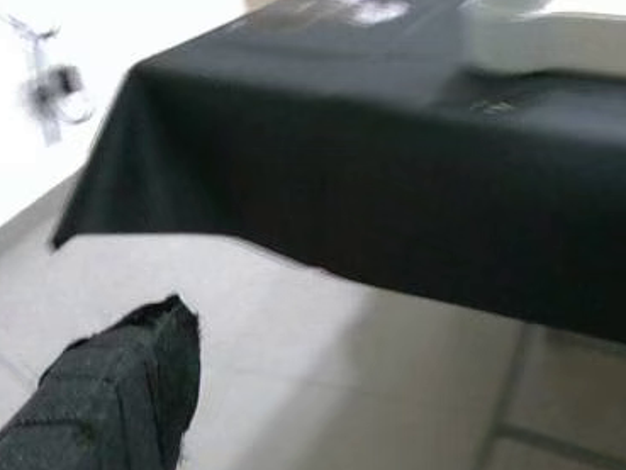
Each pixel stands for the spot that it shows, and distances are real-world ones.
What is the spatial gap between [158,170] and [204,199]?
39 mm

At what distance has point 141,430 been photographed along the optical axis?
8.3cm

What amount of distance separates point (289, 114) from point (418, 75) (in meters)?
0.083

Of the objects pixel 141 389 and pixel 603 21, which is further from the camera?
pixel 603 21

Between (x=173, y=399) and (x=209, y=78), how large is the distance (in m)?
0.392

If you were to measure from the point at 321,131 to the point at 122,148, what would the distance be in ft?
0.527

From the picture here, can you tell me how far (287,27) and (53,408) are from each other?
481mm

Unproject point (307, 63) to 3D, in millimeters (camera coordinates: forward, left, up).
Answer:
(453, 2, 112)

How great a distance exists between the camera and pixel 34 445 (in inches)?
2.75

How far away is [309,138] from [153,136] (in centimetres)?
13.4

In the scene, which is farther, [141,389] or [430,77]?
[430,77]

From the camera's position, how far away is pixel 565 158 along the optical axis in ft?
1.134

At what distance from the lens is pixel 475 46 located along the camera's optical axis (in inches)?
16.45

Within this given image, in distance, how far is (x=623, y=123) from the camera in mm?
341

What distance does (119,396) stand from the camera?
7.8cm

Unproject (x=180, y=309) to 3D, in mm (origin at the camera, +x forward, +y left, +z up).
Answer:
(100, 19, -11)

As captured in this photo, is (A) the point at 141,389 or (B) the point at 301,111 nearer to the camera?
(A) the point at 141,389

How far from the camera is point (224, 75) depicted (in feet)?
1.499

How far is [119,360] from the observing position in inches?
3.25

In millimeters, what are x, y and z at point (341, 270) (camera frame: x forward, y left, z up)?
(459, -20, -24)

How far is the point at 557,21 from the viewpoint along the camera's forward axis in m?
0.400
